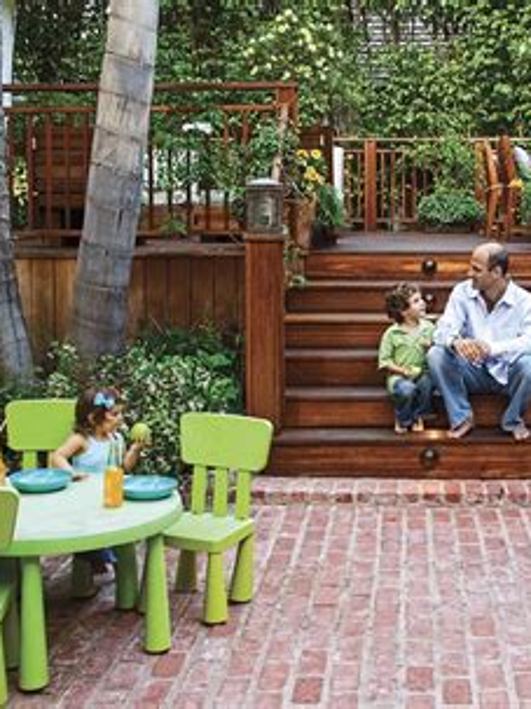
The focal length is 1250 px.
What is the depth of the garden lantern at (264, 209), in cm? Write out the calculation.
Edges: (264, 178), (264, 234)
Actual span ≈ 31.2 cm
Span in pixels = 234 - 178 = 56 px
Depth = focal length · actual span / span in pixels = 1250 · 31.2 / 56 = 696.4 cm
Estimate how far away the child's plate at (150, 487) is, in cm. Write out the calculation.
Edges: (123, 487), (178, 487)
Actual span ≈ 20.1 cm
Span in pixels = 178 - 123 = 55 px
Depth = focal length · actual span / span in pixels = 1250 · 20.1 / 55 = 456.8 cm
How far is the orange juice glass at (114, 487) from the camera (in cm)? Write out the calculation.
Edges: (114, 466), (112, 508)
Actual span ≈ 14.9 cm
Span in pixels = √((114 - 112)² + (508 - 466)²) = 42 px
Depth = focal length · actual span / span in pixels = 1250 · 14.9 / 42 = 443.5 cm
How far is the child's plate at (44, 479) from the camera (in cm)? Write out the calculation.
Edges: (9, 480), (72, 480)
Actual span ≈ 23.3 cm
Span in pixels = 72 - 9 = 63 px
Depth = focal length · actual span / span in pixels = 1250 · 23.3 / 63 = 462.3 cm
